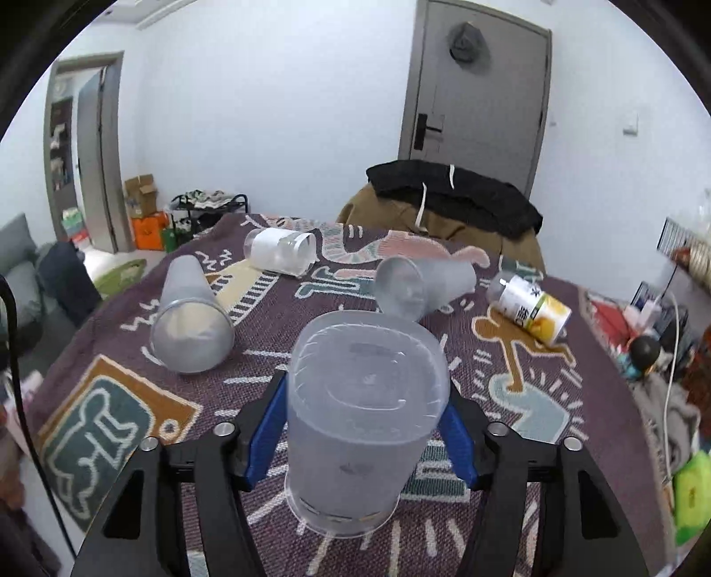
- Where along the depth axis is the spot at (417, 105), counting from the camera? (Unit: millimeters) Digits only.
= 1262
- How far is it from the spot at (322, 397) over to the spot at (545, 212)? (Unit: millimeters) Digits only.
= 1671
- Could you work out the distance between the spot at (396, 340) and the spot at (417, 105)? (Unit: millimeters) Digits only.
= 1690
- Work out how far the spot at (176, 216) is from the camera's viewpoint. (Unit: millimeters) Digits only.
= 1704
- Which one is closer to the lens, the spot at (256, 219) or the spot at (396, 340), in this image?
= spot at (396, 340)
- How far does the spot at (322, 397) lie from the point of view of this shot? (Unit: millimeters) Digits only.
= 80
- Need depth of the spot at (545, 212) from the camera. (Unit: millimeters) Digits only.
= 1237
